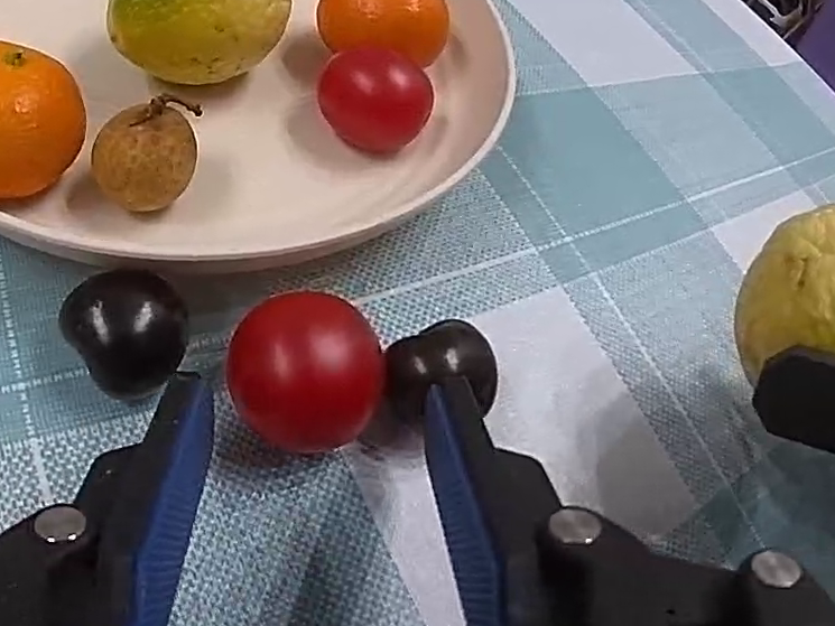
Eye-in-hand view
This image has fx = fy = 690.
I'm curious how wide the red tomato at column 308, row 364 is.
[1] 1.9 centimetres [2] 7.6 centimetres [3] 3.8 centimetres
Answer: [3]
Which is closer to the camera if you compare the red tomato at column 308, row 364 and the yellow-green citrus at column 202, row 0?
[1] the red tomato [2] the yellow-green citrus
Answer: [1]
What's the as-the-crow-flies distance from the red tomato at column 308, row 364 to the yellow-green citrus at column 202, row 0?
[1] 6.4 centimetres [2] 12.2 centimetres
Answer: [2]
